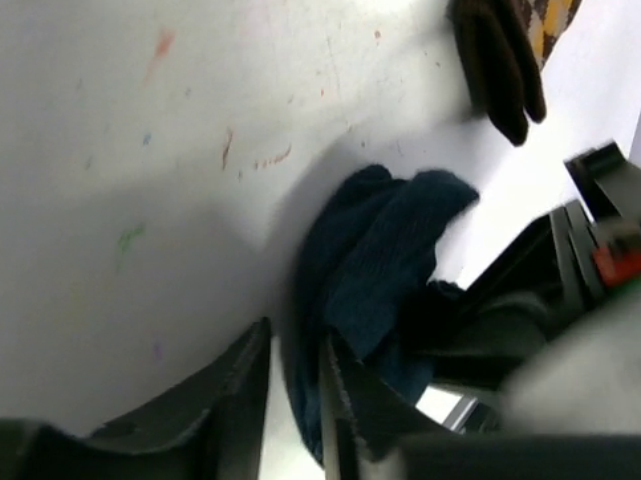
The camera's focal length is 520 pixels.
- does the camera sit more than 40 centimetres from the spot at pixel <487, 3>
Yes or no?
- No.
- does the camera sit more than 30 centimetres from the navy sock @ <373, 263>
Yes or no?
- No.
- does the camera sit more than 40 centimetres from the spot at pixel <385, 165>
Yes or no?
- No.
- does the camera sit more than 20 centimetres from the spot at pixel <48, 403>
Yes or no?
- No.
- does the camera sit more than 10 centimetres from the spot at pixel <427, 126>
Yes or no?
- Yes.
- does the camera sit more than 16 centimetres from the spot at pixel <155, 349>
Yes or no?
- No.
